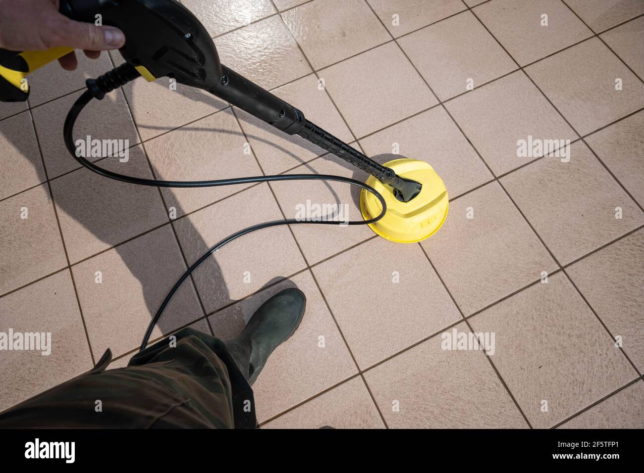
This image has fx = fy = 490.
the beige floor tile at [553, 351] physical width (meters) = 0.34
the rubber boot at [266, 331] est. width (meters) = 0.10
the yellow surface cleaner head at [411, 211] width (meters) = 0.23
